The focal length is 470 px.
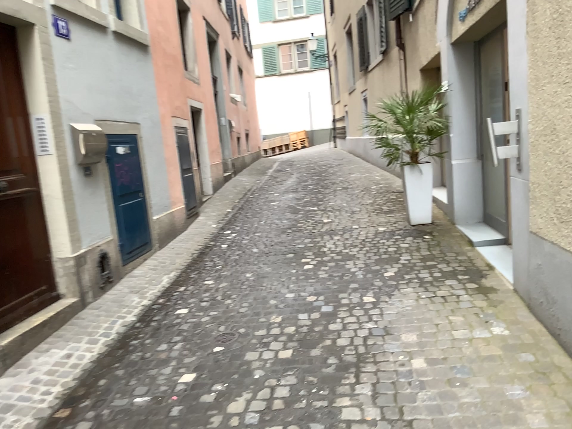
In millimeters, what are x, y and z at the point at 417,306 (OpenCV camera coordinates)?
(957, 640, 3320)

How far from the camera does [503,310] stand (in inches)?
122

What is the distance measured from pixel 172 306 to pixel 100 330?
23.0 inches

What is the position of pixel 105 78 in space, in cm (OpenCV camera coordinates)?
(-162, -126, 438)

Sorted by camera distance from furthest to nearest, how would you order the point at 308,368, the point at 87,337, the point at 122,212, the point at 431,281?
the point at 122,212 → the point at 431,281 → the point at 87,337 → the point at 308,368

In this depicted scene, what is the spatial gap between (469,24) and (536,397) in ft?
11.1

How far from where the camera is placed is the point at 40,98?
3.63m

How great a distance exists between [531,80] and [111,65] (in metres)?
3.58

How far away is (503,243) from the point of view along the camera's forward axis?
4297 millimetres

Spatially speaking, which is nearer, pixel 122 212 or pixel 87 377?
pixel 87 377

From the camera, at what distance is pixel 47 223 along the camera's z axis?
147 inches

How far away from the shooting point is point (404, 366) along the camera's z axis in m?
2.62

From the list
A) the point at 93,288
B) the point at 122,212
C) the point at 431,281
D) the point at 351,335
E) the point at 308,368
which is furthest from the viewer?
the point at 122,212

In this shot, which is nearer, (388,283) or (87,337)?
(87,337)

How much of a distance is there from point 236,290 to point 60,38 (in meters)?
2.53

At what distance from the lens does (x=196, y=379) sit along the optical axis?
9.04ft

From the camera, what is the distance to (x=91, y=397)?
2686 millimetres

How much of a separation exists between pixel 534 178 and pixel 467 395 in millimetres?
1414

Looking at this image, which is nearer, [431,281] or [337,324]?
[337,324]

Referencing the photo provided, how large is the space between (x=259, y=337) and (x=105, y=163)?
2214mm

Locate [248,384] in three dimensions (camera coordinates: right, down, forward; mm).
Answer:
(-184, 944, 2639)

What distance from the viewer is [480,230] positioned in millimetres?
4895

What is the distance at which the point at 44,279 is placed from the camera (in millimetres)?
3697
